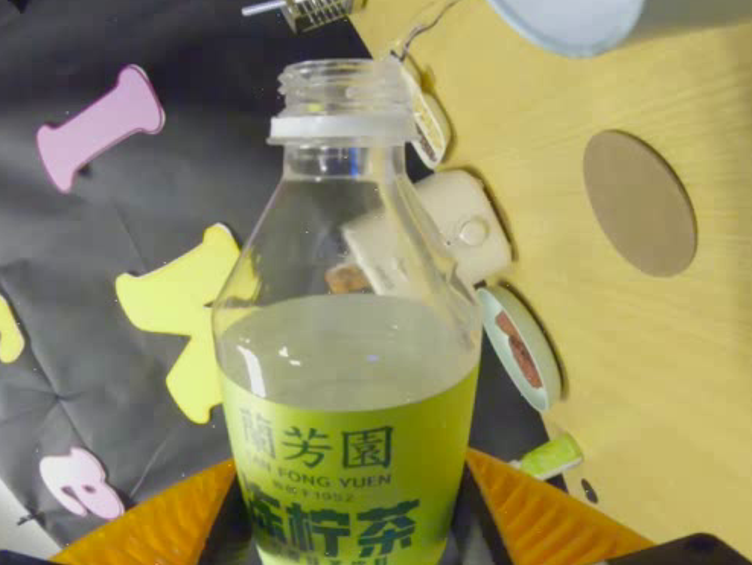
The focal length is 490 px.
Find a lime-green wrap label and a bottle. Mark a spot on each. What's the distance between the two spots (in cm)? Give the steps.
Lime-green wrap label: pixel (347, 475), depth ≈ 8.9 cm
Bottle: pixel (341, 316), depth ≈ 8.8 cm
Difference in the image plane ≈ 3.8 cm
Depth difference = 8.9 - 8.8 = 0.1 cm
Distance = sqrt(difference in the image plane^2 + depth difference^2) = sqrt(3.8^2 + 0.1^2) = 3.8 cm
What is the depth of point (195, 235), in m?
0.817
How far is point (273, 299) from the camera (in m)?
0.092
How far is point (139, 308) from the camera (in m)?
0.838
